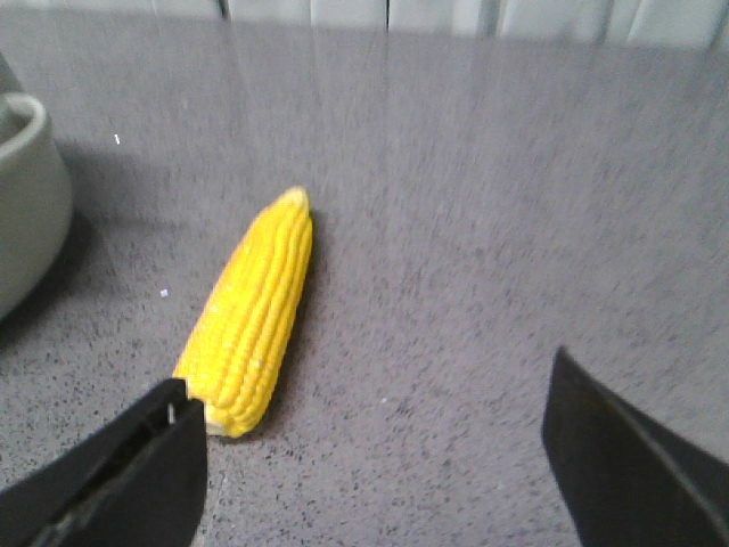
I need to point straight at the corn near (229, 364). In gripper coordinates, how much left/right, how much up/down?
6.9 centimeters left, then 7.5 centimeters down
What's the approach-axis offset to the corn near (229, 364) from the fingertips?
14.4 centimeters
